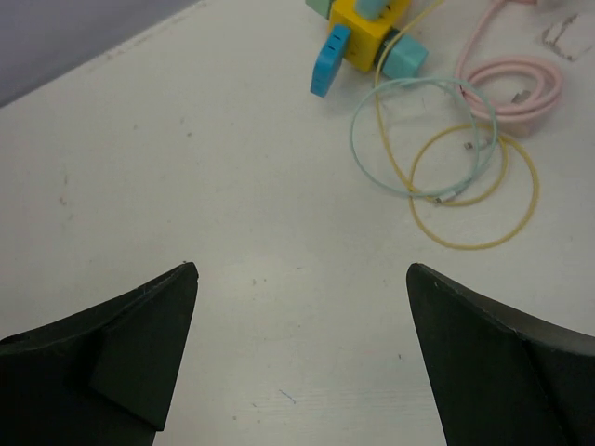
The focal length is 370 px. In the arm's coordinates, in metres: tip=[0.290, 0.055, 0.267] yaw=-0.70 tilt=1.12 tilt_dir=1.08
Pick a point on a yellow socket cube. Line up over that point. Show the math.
Yellow socket cube: pixel (366, 37)
Spot straight below the gripper: (400, 292)
Error right in the picture ≈ -0.006 m
Error up in the picture ≈ 0.243 m
Picture right, in the arm's axes = (cos(yaw), sin(yaw)) = (cos(-0.70), sin(-0.70)) = (0.765, -0.644)
Picture up, in the arm's axes = (-sin(yaw), cos(yaw)) = (0.644, 0.765)
Move = error right · picture right + error up · picture up = -0.006 · (0.765, -0.644) + 0.243 · (0.644, 0.765) = (0.152, 0.190) m
Goal = tip + move = (0.290, 0.055) + (0.152, 0.190) = (0.442, 0.245) m
Distance to move = √(0.152² + 0.190²) = 0.243 m
Lined up before moving (within 0.02 m)? 0.243 ≥ 0.02, so no
